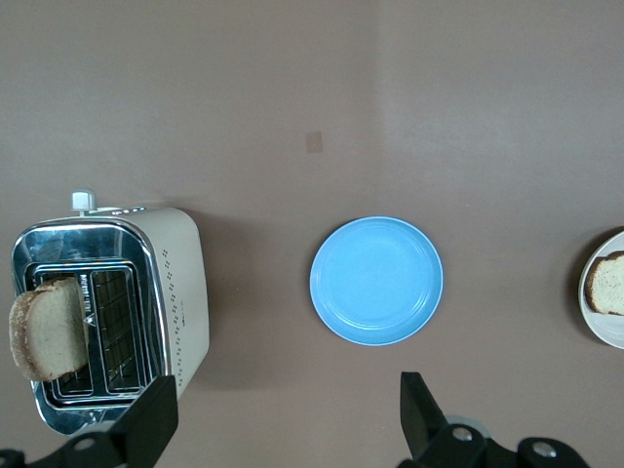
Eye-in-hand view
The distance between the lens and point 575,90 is 21 inches.
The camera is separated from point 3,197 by 22 inches.
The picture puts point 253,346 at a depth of 23 inches.
